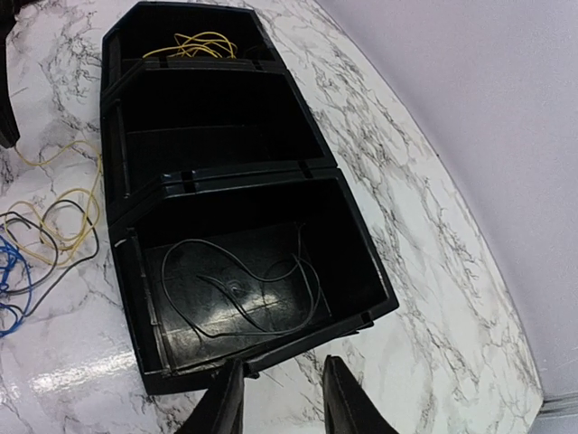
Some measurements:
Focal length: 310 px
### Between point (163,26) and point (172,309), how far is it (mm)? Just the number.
301

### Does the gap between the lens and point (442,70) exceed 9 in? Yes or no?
Yes.

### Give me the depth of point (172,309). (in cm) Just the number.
22.0

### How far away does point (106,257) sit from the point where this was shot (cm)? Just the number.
21.9

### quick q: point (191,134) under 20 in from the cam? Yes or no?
Yes.

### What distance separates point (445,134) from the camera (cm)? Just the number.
48.9

